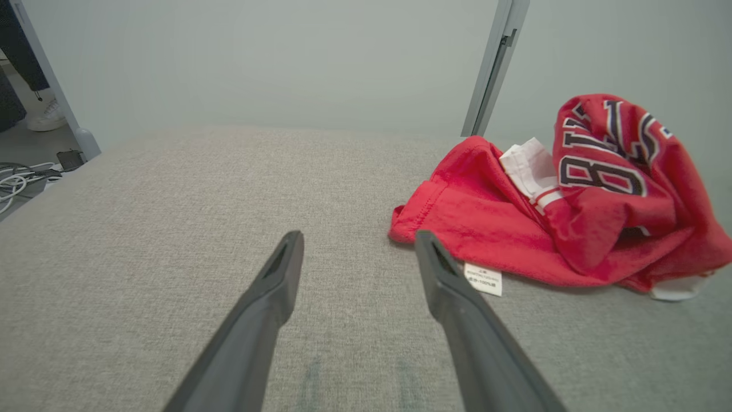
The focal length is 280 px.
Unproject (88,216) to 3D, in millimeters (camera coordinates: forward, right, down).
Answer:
(233, -242, -3)

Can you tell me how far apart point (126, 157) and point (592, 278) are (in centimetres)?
48.0

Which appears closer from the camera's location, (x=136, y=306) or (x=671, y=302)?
(x=136, y=306)

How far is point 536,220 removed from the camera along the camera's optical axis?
0.779 feet

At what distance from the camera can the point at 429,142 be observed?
397mm

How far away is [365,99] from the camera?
25.80 inches

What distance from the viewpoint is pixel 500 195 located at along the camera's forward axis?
26.8 centimetres

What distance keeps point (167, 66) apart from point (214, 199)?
54.3 cm

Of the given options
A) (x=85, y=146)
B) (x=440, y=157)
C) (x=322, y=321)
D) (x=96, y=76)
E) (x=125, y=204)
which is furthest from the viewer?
(x=85, y=146)

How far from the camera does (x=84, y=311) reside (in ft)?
0.537

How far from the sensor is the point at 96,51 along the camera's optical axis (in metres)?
0.555

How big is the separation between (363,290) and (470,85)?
2.101 feet

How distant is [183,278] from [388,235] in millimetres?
149

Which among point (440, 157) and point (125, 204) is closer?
point (125, 204)

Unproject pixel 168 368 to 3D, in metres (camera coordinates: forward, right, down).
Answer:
(0.143, -0.104, 0.079)

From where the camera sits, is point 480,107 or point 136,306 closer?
point 136,306

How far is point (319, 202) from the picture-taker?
25.5cm

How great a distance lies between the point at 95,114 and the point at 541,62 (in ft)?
3.492

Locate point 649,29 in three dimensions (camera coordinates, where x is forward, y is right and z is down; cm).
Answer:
(57.6, 63.0, -42.3)

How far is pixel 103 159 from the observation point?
1.067 feet

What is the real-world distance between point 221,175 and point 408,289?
224 millimetres

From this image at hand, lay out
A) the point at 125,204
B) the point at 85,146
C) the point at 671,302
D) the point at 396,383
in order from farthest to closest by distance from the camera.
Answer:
1. the point at 85,146
2. the point at 125,204
3. the point at 671,302
4. the point at 396,383

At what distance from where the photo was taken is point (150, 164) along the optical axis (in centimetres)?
30.8
